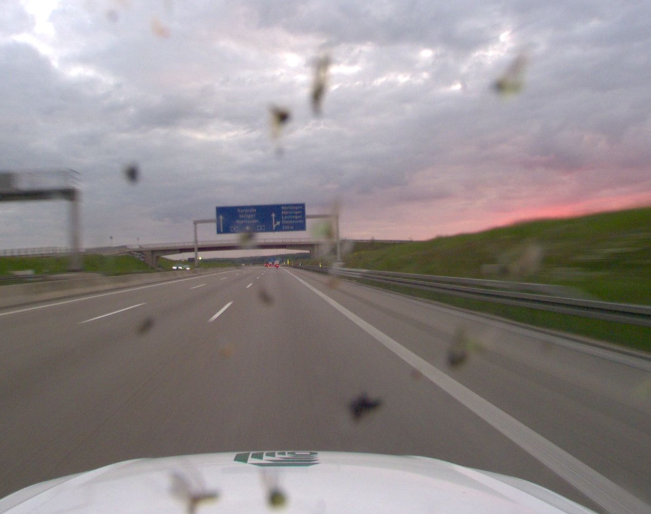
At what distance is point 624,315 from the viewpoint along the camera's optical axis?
8.66 m

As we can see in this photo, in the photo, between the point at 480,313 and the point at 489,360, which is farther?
the point at 480,313

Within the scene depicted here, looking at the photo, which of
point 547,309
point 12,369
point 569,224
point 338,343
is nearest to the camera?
point 12,369

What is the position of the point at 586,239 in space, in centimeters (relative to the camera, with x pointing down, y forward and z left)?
(-59, 1882, -880)

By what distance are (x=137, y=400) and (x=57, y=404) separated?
2.76 ft

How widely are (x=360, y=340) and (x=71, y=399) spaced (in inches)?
223

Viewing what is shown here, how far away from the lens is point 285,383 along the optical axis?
21.1 ft

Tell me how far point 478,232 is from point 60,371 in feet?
99.7

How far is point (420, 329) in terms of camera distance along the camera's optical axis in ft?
37.9

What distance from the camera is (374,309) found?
53.8ft

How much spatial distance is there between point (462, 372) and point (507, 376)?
1.78ft

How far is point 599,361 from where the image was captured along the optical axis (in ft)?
26.1

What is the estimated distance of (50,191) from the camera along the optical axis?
26.9 meters

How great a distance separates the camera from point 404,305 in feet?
57.9

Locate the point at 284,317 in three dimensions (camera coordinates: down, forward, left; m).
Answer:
(1.66, 14.18, 1.25)

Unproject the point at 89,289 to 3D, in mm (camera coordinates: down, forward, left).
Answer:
(1771, 26400, 12910)

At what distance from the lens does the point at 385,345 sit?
9.41 meters

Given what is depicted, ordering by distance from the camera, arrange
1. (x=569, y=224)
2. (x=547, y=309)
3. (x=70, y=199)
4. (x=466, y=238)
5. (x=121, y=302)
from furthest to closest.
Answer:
(x=466, y=238), (x=70, y=199), (x=569, y=224), (x=121, y=302), (x=547, y=309)

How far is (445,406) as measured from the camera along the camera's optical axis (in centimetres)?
558

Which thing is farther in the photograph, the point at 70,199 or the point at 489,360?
the point at 70,199

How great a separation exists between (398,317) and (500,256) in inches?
464

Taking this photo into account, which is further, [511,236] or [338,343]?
[511,236]

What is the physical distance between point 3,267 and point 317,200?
42.1 metres
